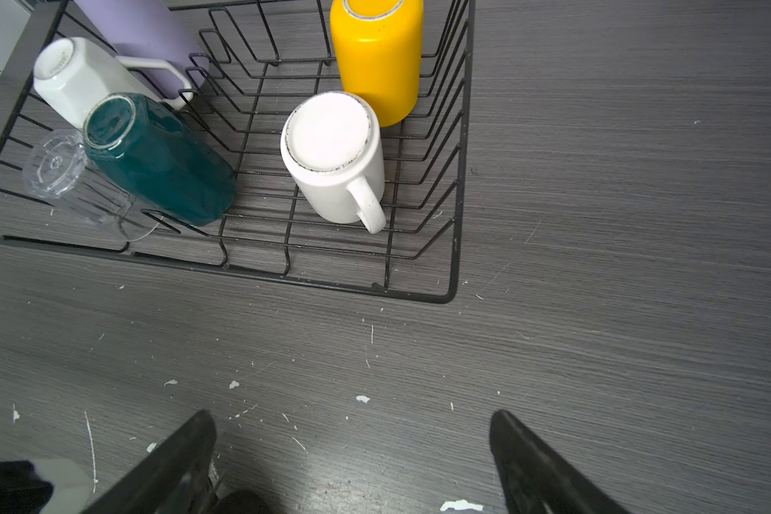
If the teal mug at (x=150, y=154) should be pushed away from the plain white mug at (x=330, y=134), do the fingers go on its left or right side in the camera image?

Right

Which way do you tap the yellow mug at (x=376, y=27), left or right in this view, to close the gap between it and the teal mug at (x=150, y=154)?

Left

